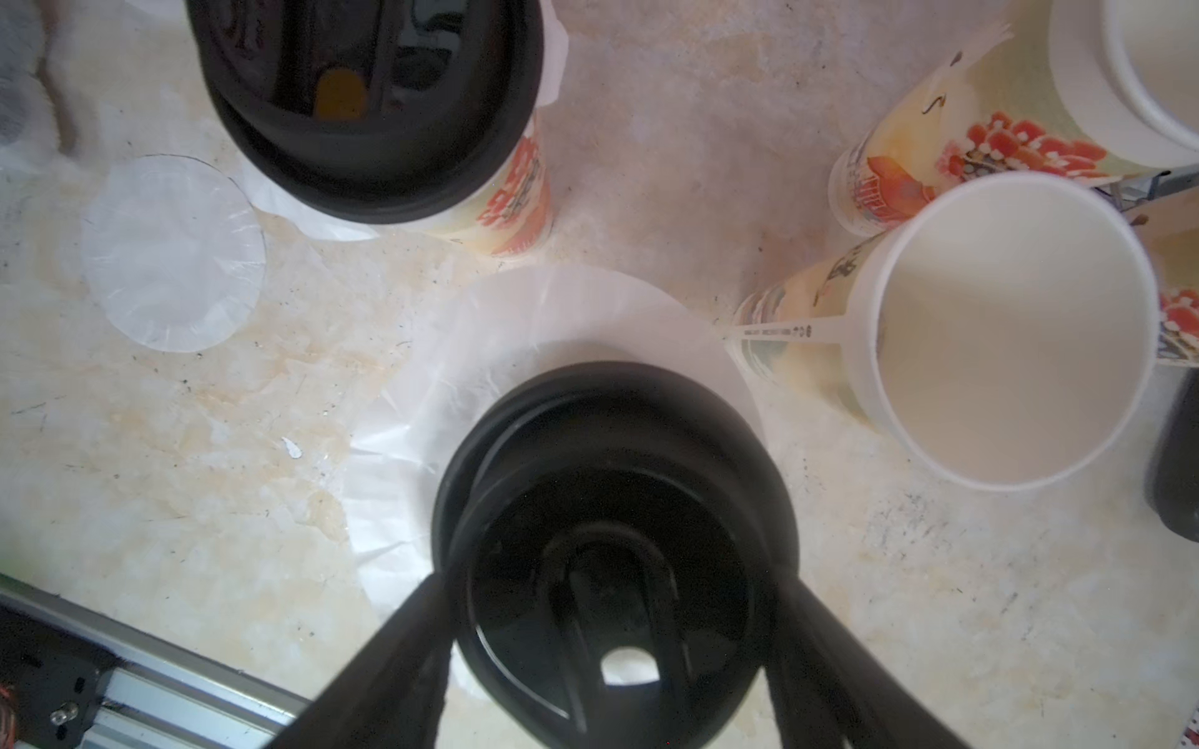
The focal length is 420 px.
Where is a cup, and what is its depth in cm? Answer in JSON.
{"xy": [1038, 354], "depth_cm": 15.1}
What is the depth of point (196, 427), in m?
0.29
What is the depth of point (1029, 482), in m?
0.13
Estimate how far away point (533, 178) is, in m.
0.17
